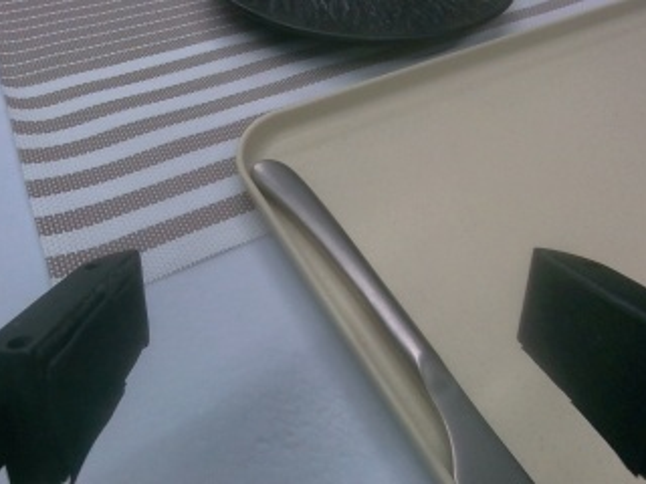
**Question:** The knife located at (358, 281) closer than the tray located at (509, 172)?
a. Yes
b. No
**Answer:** a

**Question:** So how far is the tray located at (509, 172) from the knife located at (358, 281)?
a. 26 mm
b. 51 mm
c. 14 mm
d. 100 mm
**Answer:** d

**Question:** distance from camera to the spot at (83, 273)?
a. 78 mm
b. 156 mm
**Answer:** a

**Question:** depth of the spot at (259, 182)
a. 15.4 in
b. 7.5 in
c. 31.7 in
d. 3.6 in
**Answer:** b

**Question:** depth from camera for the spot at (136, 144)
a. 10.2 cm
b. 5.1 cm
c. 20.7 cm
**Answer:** c

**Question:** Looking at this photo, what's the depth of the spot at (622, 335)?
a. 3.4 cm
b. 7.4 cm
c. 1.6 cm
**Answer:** b

